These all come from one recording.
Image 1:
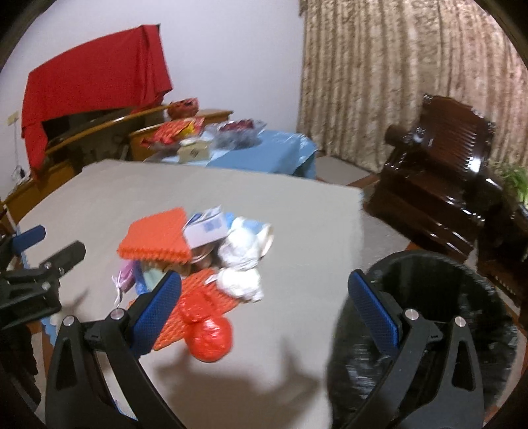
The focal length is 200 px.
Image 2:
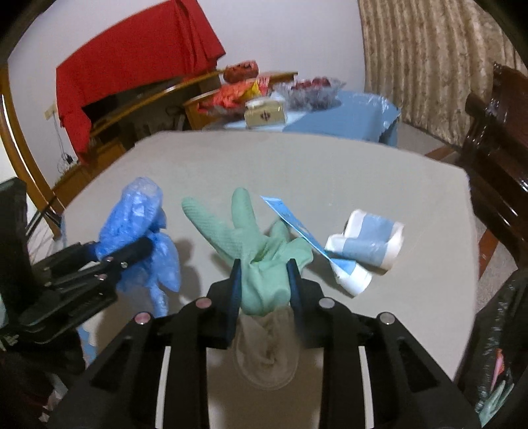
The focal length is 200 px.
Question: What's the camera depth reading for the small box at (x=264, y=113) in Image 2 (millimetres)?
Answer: about 534 mm

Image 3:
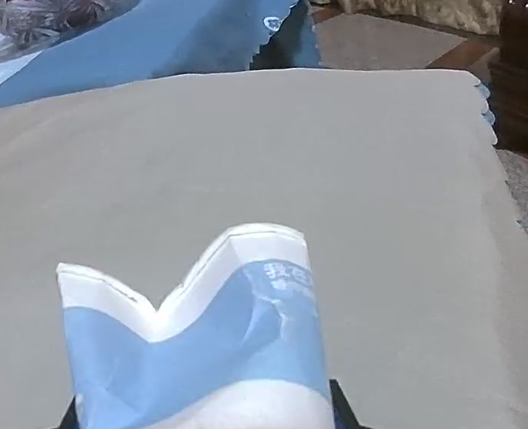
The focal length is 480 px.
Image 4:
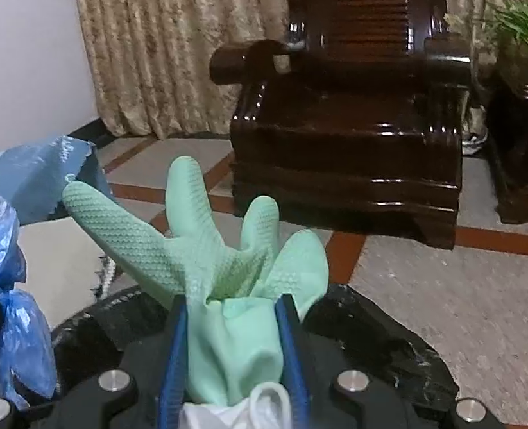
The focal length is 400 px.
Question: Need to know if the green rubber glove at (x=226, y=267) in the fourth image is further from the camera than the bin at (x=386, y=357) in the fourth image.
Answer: no

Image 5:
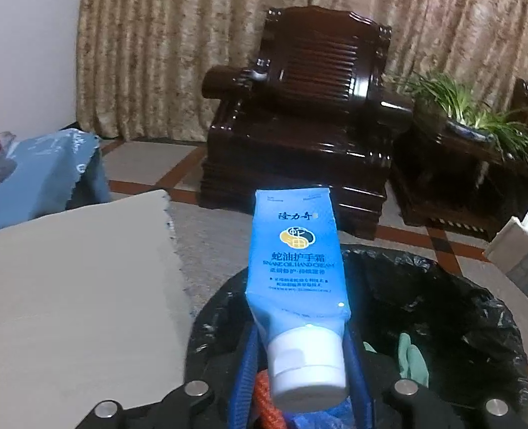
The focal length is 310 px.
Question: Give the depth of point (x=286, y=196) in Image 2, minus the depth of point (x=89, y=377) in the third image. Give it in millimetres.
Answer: 223 mm

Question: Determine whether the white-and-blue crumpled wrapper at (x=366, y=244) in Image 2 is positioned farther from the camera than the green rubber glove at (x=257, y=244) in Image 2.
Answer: yes

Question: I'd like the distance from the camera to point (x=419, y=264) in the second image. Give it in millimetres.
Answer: about 185 mm

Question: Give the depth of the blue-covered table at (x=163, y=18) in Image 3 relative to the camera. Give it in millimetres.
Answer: about 554 mm

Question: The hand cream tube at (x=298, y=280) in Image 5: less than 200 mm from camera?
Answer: yes

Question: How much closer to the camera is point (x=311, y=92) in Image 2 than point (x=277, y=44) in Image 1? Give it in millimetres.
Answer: 1114 mm

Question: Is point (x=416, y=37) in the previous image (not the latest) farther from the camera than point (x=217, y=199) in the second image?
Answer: yes

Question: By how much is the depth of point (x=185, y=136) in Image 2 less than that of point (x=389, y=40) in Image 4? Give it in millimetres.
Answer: 759 mm

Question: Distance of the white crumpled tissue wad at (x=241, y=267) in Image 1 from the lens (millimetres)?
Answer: about 252 mm

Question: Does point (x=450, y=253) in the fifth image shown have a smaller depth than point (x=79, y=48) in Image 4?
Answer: yes

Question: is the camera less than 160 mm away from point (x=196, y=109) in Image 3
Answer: no

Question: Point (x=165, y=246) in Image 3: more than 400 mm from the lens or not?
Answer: no

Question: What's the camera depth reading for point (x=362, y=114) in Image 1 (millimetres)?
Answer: about 1750 mm

